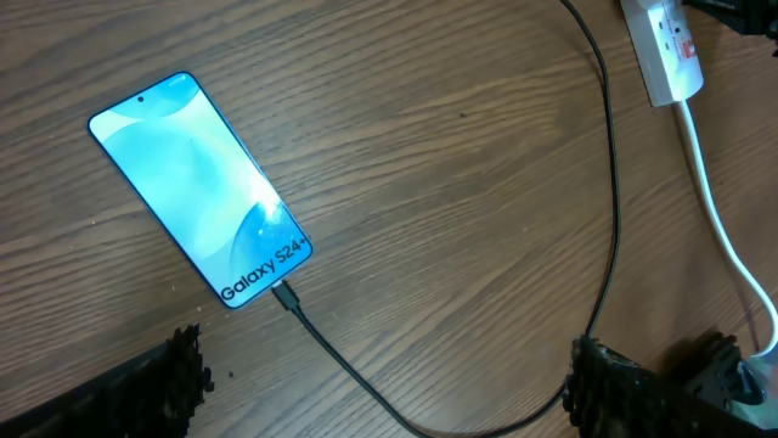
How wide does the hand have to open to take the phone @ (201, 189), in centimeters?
About 7.6 cm across.
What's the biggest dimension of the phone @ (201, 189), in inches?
Around 6.2 in, longest side.
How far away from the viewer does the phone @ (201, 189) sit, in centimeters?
27.2 cm, roughly.
